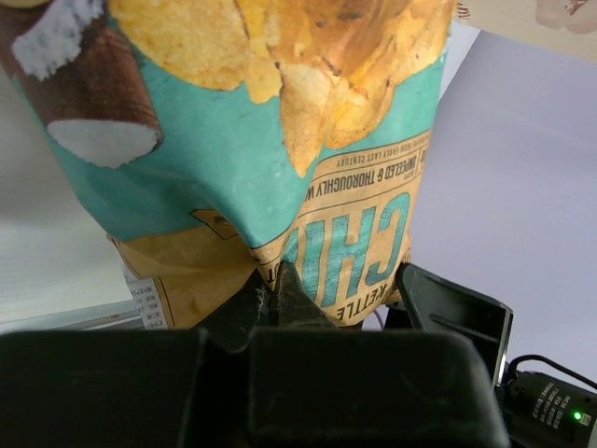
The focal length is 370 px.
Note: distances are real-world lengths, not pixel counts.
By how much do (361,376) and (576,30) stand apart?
0.420m

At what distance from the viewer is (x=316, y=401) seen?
30 millimetres

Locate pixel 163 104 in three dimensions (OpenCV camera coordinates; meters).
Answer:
(-0.027, -0.026, 0.077)

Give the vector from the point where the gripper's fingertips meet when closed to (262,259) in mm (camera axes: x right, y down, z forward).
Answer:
(-4, -7, -37)

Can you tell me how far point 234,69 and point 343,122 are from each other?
0.049m

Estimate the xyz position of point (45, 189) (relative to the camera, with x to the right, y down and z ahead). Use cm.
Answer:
(-12.7, -2.0, 18.6)

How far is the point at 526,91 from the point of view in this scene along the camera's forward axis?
0.778 meters

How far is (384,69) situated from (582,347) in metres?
0.896

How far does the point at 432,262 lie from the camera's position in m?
0.857

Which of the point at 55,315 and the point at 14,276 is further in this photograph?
the point at 55,315

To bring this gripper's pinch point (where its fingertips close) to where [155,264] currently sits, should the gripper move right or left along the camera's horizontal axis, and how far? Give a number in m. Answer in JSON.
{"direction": "left", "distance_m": 0.042}

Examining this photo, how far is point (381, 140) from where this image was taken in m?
0.136

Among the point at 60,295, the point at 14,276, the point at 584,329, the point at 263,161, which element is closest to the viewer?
the point at 263,161

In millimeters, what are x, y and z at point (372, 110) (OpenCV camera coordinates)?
(28, -40, 125)

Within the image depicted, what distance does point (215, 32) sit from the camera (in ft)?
0.249

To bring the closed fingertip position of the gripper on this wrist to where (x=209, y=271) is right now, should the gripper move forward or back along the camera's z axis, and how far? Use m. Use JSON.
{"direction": "back", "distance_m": 0.021}

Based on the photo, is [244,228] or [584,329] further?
[584,329]

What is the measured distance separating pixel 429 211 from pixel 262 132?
32.82 inches

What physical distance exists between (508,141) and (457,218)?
7.77 inches

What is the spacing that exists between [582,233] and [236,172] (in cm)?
89.1

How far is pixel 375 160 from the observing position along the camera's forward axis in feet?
0.460

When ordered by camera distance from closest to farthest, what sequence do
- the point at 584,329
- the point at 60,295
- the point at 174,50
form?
the point at 174,50, the point at 60,295, the point at 584,329

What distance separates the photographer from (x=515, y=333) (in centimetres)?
79.1

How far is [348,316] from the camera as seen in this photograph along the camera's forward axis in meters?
0.186

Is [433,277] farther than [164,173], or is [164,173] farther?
[433,277]

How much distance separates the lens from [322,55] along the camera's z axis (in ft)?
0.318

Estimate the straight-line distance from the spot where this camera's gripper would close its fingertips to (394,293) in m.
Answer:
0.093
